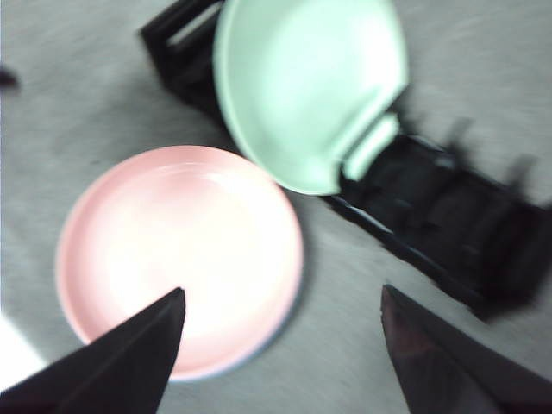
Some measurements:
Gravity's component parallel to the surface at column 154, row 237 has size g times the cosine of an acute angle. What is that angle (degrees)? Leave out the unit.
74

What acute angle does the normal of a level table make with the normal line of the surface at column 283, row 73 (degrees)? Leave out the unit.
48

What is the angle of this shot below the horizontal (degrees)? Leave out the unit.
67

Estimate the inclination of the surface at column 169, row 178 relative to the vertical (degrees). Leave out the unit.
57

